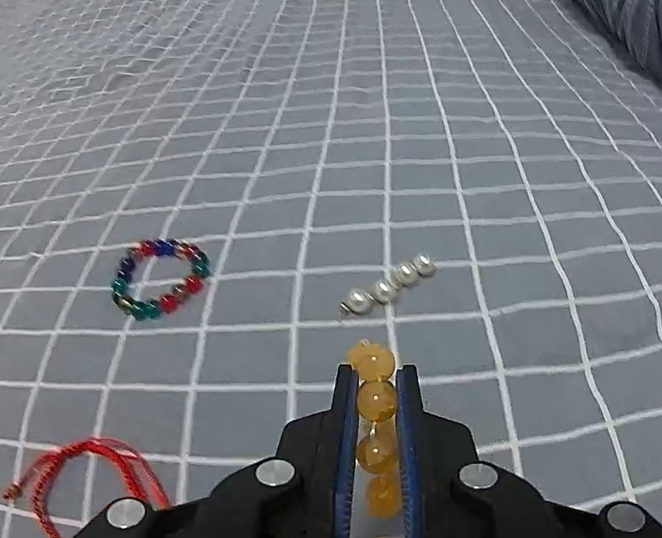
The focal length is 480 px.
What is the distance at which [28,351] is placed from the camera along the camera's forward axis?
246mm

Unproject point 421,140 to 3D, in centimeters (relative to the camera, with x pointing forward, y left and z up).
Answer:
(37.0, -7.1, 10.3)

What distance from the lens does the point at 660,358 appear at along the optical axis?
0.20m

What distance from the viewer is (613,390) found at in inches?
7.82

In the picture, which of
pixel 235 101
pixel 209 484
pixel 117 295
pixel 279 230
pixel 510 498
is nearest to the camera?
pixel 510 498

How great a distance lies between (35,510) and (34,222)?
244 mm

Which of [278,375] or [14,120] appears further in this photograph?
[14,120]

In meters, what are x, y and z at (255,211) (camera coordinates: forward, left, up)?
(0.319, 0.051, 0.038)

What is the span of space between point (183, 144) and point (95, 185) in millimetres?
86

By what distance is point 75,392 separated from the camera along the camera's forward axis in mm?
226

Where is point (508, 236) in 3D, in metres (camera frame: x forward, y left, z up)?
(0.277, -0.108, 0.020)

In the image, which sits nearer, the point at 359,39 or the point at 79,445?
the point at 79,445

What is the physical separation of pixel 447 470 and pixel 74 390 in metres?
0.22

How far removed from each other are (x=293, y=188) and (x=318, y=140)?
7.1cm

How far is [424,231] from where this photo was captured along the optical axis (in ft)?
0.95

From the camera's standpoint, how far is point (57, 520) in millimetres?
178

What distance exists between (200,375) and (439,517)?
0.604 feet

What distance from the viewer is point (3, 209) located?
1.184 feet

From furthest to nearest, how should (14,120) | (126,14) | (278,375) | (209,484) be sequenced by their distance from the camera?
1. (126,14)
2. (14,120)
3. (278,375)
4. (209,484)

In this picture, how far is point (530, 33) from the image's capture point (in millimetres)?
551

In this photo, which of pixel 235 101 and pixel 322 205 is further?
pixel 235 101

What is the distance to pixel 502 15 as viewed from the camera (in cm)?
60.0

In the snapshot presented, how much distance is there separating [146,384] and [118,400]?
0.70 inches
